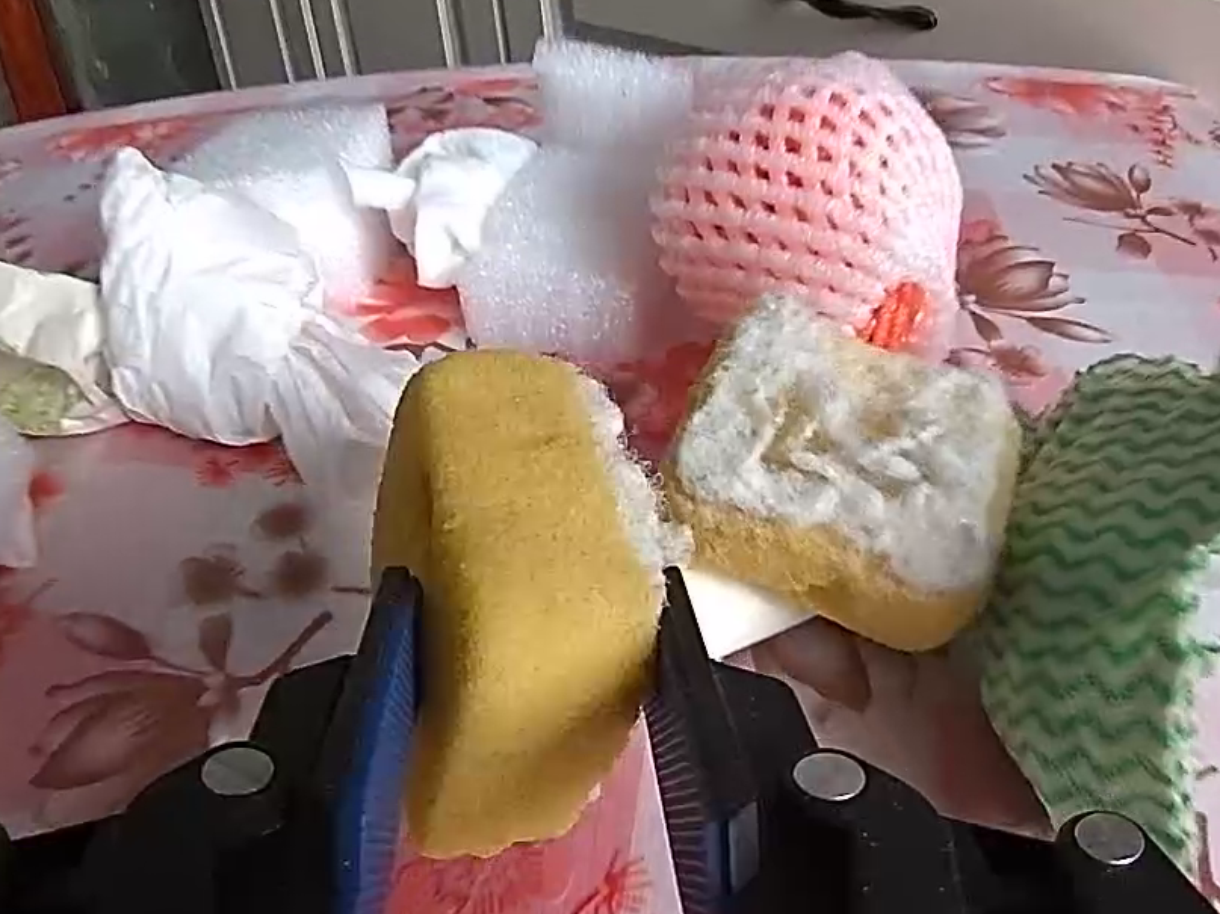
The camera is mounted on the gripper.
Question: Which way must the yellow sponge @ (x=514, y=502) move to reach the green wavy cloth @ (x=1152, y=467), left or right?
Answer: right

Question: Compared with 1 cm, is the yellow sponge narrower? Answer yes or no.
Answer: no

